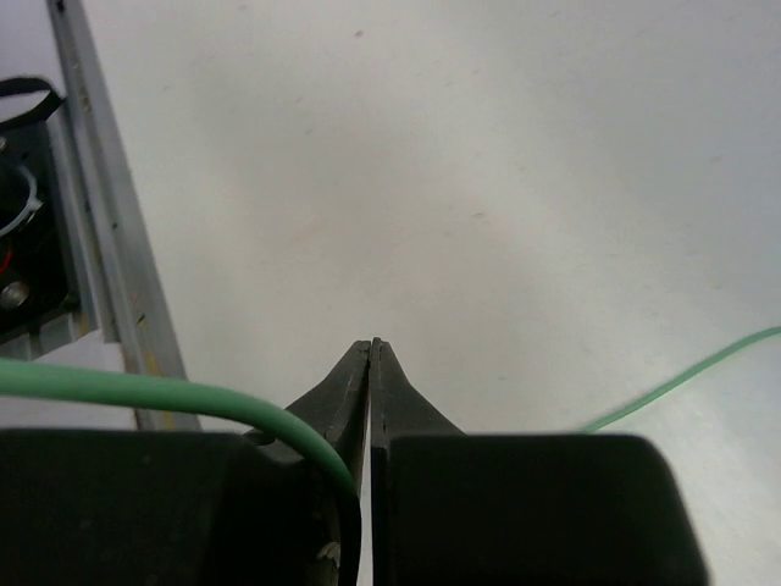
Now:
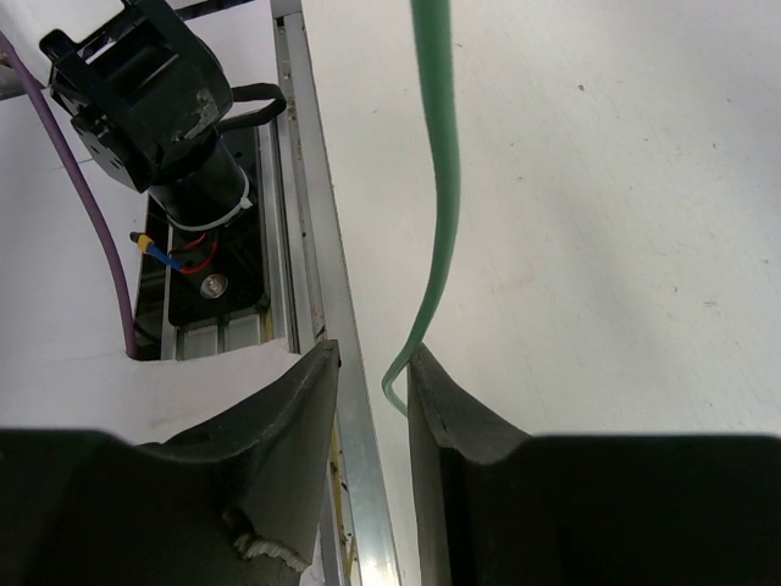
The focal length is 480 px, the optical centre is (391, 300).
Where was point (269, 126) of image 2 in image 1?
[57, 121]
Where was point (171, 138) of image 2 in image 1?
moved
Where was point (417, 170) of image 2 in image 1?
[213, 141]
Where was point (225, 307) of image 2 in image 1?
[33, 312]
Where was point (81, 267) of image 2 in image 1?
out of view
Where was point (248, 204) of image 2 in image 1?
[37, 205]
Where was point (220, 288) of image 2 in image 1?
[21, 296]
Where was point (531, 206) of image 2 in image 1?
[320, 156]
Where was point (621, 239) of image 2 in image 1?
[401, 172]
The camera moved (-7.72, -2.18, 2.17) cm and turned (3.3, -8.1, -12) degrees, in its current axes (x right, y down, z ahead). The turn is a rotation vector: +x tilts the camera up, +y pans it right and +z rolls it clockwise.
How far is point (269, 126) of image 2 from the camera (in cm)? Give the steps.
Match in image 1: (57, 121)
Lens distortion: small
With the camera's turn undone = (57, 121) rotated by (-3.3, 8.1, 12) degrees = (191, 112)
Shift in x = 191 - 269 = -78 px
Pixels from centre = 191 - 391 = -200 px
Depth = (focal length * move right - pixels from centre * move ahead) / shift = (480 * (-7.72) - (-200) * 2.17) / (-78) = (-3705.6 - (-434)) / (-78) = -3271.6 / (-78) = 41.9 cm
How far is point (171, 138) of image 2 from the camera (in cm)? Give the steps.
Match in image 1: it moved, so can't triangulate
Depth by eye ~ 26.4 cm
